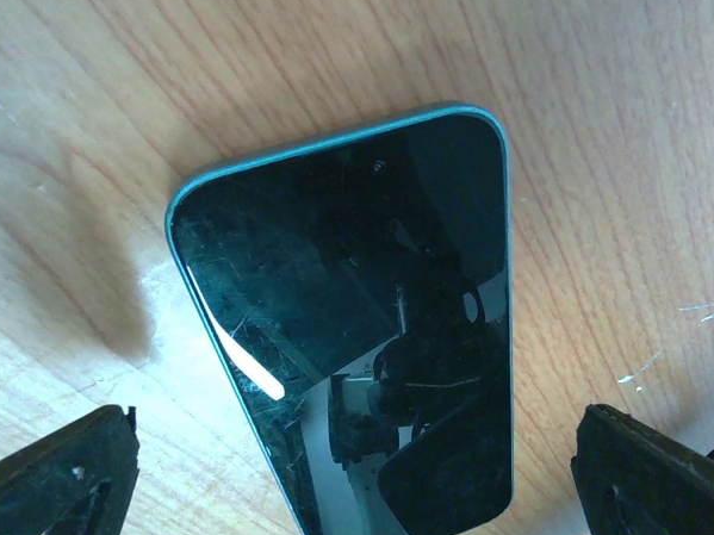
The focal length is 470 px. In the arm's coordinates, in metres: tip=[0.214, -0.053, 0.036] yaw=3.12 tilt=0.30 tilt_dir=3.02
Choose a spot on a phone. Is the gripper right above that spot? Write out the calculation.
Phone: at (342, 255)
Where the gripper would land: (328, 369)
Error right in the picture ~ 0.004 m
Error up in the picture ~ 0.031 m
Picture right, in the arm's axes = (cos(yaw), sin(yaw)) = (cos(3.12), sin(3.12)) = (-1.000, 0.022)
Picture up, in the arm's axes = (-sin(yaw), cos(yaw)) = (-0.022, -1.000)
Move = error right * picture right + error up * picture up = 0.004 * (-1.000, 0.022) + 0.031 * (-0.022, -1.000) = (-0.005, -0.031) m
Target = tip + move = (0.214, -0.053) + (-0.005, -0.031) = (0.209, -0.084) m
Distance to move = sqrt((-0.005)**2 + (-0.031)**2) = 0.031 m
Lined up (within 0.02 m)? 0.031 >= 0.02, so no
